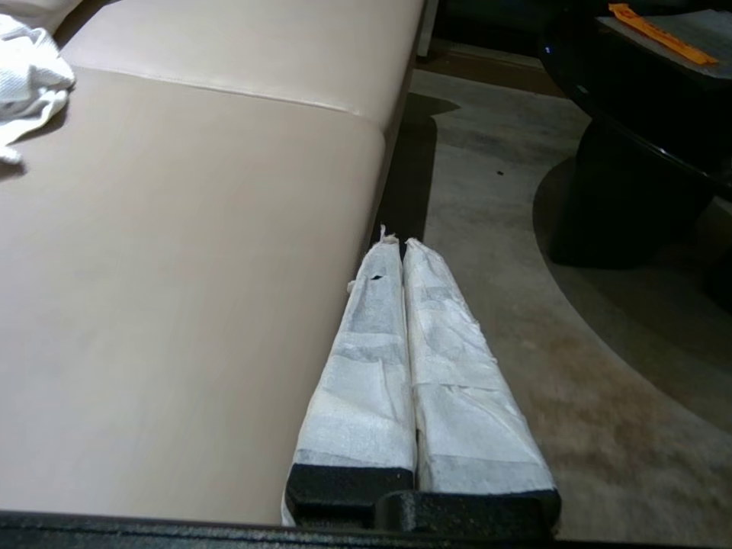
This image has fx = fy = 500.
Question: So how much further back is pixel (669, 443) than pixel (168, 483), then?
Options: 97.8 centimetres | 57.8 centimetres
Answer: 57.8 centimetres

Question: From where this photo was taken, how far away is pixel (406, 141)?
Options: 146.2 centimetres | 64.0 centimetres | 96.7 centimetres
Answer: 146.2 centimetres

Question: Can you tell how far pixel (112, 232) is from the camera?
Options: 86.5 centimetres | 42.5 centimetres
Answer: 42.5 centimetres

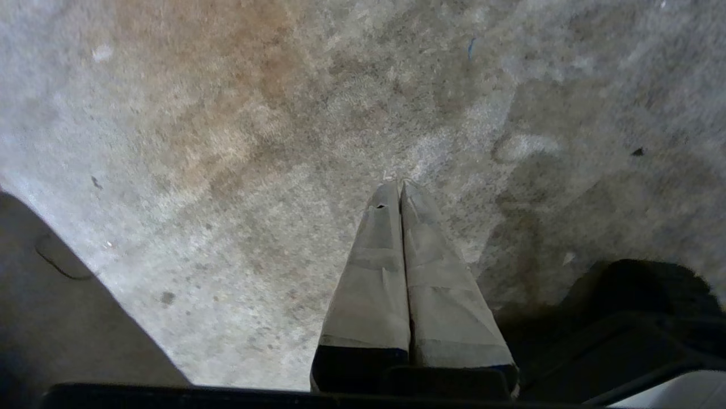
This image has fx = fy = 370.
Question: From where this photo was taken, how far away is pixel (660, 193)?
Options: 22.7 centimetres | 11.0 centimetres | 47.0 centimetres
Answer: 47.0 centimetres

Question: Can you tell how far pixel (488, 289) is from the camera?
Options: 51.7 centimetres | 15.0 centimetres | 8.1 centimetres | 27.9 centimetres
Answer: 51.7 centimetres

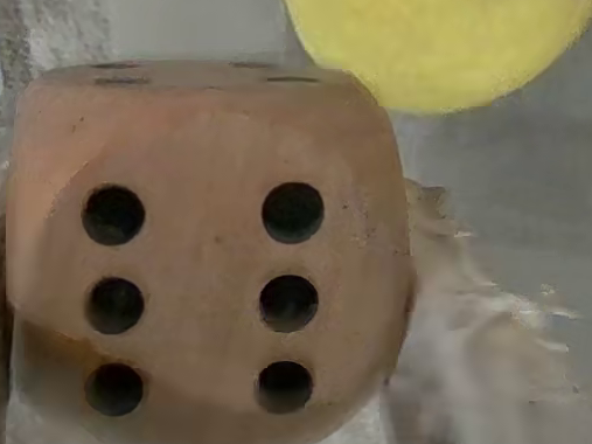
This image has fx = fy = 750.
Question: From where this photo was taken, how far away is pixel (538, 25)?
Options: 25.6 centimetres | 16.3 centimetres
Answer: 16.3 centimetres

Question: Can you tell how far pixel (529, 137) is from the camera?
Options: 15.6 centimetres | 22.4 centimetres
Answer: 22.4 centimetres

